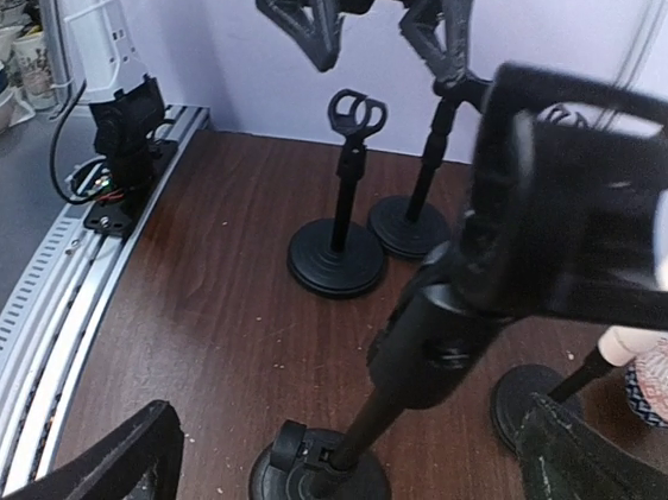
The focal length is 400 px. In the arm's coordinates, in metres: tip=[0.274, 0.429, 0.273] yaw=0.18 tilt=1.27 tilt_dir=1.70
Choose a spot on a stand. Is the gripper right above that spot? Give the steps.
Stand: at (335, 259)
Spot straight below the gripper: below the image
Offset right in the image ≈ 0.026 m
Offset up in the image ≈ 0.268 m
Image right, in the arm's axes = (cos(yaw), sin(yaw)) = (cos(0.18), sin(0.18)) = (0.984, 0.179)
Image up, in the arm's axes = (-sin(yaw), cos(yaw)) = (-0.179, 0.984)
Move = offset right × image right + offset up × image up = 0.026 × (0.984, 0.179) + 0.268 × (-0.179, 0.984) = (-0.022, 0.268) m
New position = tip + move = (0.274, 0.429) + (-0.022, 0.268) = (0.252, 0.697) m
Distance to move = √((-0.022)² + 0.268²) = 0.269 m
Lined up (within 0.02 m)? 0.269 ≥ 0.02, so no
